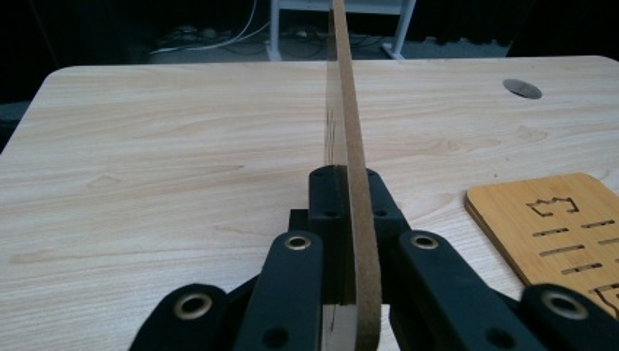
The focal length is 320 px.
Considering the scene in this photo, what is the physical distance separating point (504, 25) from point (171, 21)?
2056 millimetres

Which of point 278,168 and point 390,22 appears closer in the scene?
point 278,168

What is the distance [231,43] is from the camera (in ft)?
5.578

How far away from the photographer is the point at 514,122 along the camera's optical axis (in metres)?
0.352

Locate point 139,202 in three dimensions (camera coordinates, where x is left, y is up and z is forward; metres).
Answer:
(0.121, -0.019, 0.224)

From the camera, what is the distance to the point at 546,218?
0.246m

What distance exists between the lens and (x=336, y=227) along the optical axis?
8.2 centimetres

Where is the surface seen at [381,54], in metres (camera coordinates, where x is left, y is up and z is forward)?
(-0.414, 0.695, 1.818)

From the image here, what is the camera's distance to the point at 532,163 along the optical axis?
1.000ft

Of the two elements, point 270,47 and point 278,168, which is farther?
point 270,47

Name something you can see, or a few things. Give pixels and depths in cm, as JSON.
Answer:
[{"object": "board", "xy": [351, 132], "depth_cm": 8.8}]

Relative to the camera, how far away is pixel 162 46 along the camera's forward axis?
62.32 inches

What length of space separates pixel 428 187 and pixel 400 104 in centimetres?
12.3

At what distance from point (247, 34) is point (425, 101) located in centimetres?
159.3

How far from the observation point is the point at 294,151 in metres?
0.280

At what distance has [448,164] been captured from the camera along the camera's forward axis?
0.952ft

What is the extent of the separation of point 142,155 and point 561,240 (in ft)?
1.078

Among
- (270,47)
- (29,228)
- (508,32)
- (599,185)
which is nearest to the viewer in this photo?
(29,228)
